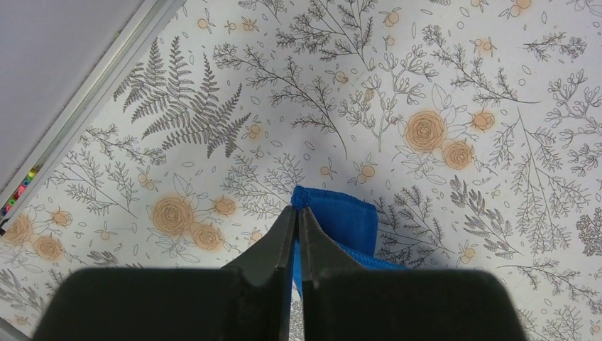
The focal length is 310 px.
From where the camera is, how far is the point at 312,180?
30.1 cm

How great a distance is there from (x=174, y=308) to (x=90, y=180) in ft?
1.11

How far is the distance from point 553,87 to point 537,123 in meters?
0.04

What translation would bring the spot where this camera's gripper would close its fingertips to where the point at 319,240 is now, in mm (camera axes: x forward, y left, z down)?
(-49, -8, 2)

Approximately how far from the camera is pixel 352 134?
0.29m

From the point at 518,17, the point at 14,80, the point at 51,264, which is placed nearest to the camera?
the point at 518,17

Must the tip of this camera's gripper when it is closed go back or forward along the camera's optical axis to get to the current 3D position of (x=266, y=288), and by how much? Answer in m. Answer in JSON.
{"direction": "back", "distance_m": 0.107}

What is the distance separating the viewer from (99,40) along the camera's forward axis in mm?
311

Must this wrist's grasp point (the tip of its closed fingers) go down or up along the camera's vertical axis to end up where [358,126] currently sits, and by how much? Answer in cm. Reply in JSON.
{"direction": "up", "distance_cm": 6.4}

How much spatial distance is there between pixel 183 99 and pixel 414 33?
223 mm

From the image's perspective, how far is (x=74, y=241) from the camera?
12.51 inches

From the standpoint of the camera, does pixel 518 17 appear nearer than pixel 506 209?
Yes

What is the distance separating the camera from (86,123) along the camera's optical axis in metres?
0.30

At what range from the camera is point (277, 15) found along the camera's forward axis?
0.27 meters

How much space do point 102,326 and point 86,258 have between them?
36.6 cm

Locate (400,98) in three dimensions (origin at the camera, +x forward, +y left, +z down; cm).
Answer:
(28.6, -9.2, -7.0)

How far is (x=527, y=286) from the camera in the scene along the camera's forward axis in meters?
0.32

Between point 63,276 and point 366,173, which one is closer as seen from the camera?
point 366,173

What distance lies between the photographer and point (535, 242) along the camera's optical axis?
0.31m

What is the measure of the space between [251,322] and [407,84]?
281 mm

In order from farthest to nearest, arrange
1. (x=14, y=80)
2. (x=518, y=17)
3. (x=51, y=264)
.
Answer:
1. (x=51, y=264)
2. (x=14, y=80)
3. (x=518, y=17)

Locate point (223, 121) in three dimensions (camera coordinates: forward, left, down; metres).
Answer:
(0.292, 0.075, -0.049)

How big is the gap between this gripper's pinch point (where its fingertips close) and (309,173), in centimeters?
15.3

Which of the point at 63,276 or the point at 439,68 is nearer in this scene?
the point at 439,68

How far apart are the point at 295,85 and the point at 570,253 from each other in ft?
1.08

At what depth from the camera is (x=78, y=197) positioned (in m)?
0.31

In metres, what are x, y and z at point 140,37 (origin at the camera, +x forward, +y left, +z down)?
(0.293, 0.156, -0.131)
